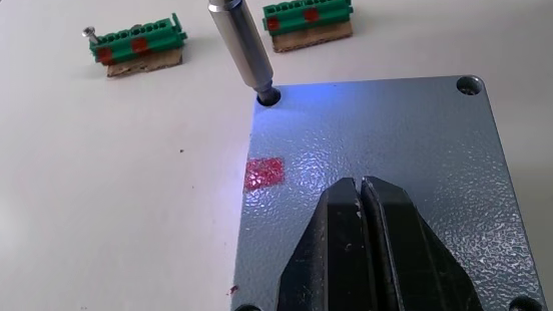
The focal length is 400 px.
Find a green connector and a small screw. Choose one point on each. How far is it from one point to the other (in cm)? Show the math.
Green connector: at (331, 8), depth ≈ 20.9 cm
Small screw: at (90, 31), depth ≈ 20.3 cm
Gap across the image ≈ 12.6 cm
Depth gap = 20.9 - 20.3 = 0.6 cm
Total distance = √(gap across the image² + depth gap²) = √(12.6² + 0.6²) = 12.6 cm
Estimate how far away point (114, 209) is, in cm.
17.3
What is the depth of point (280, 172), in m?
0.111
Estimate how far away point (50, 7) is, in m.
0.255
